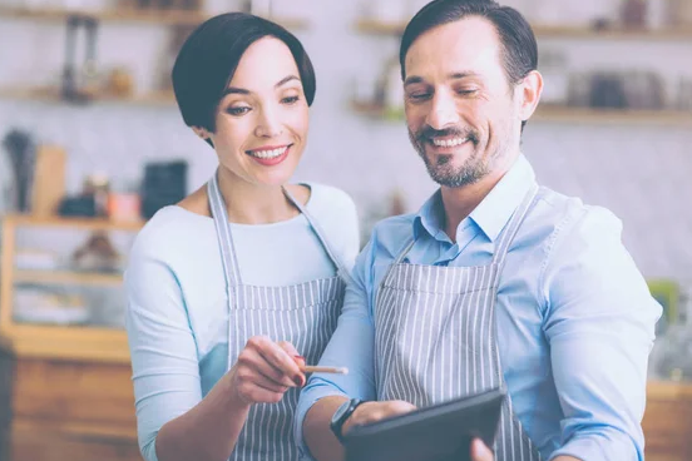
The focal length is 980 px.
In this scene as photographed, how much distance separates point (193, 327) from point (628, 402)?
85 centimetres

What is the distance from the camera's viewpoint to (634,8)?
5303mm

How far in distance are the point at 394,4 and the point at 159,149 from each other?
1.62m

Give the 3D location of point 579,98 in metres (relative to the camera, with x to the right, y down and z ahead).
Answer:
(1.27, -0.72, 5.31)

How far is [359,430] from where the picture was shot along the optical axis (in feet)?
4.06

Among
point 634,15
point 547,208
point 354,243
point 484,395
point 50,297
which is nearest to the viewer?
point 484,395

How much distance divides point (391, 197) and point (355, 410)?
12.7 feet

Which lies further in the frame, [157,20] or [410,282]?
[157,20]

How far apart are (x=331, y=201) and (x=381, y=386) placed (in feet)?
1.92

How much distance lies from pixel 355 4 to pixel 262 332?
402 cm

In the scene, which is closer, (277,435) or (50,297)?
(277,435)

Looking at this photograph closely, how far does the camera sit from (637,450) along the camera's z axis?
1481mm

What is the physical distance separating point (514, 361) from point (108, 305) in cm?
335

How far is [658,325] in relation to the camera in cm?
427

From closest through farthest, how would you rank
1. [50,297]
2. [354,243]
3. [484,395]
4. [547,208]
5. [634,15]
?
[484,395]
[547,208]
[354,243]
[50,297]
[634,15]

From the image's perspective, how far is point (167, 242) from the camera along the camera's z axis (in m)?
1.91

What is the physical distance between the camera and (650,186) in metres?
5.54

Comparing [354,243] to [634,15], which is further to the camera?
[634,15]

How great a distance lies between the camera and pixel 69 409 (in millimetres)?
4165

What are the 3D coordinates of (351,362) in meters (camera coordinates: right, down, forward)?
(0.01, 0.24, 1.79)

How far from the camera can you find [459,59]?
1.67 meters

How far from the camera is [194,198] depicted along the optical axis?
2074 millimetres

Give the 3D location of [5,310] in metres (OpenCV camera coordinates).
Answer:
(-1.49, 0.35, 4.28)
